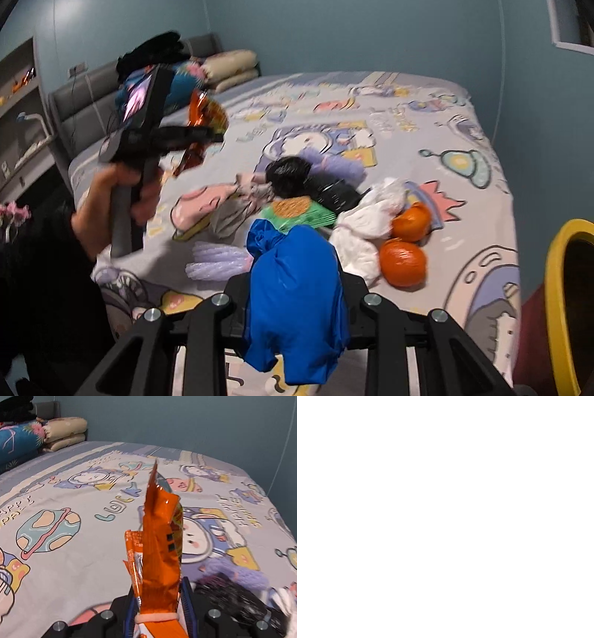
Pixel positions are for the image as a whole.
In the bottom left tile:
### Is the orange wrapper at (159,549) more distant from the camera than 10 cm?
No

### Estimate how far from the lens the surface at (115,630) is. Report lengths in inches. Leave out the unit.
2.5

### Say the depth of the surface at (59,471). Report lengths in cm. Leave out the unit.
66.9

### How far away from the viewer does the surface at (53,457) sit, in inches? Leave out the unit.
37.9

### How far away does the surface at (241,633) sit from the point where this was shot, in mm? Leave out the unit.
52

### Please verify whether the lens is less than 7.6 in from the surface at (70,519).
No

